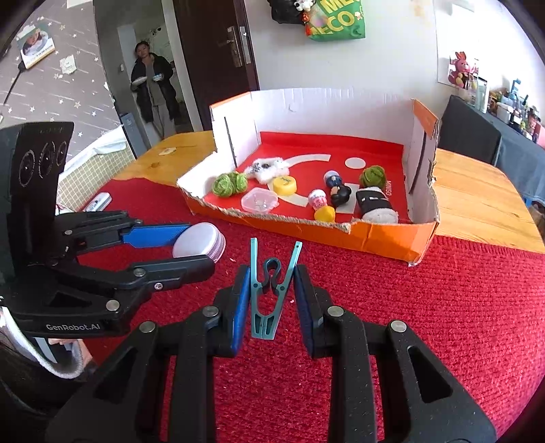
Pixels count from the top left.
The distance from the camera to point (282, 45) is 101.5 centimeters.
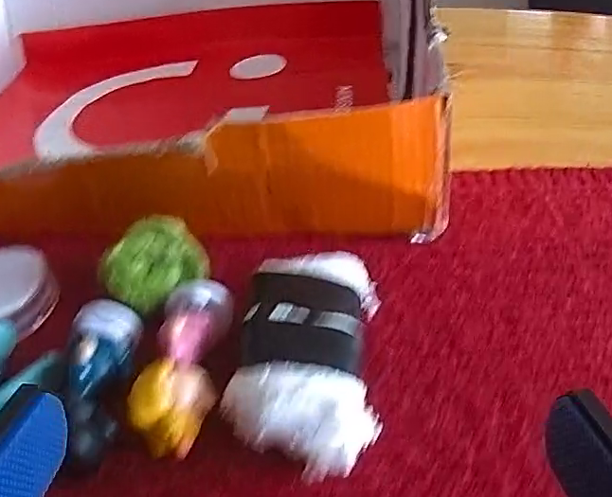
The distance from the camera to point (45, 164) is 17.1 centimeters.
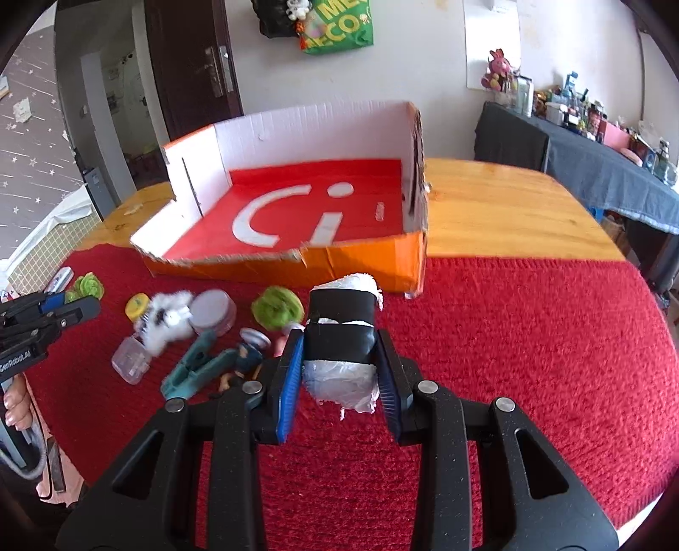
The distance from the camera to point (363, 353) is 10.3 centimeters.
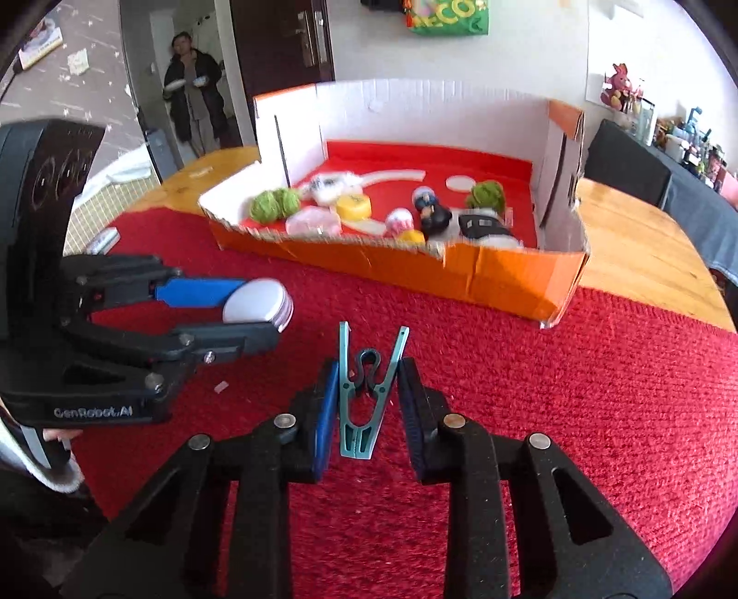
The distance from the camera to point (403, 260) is 13.7 centimeters.
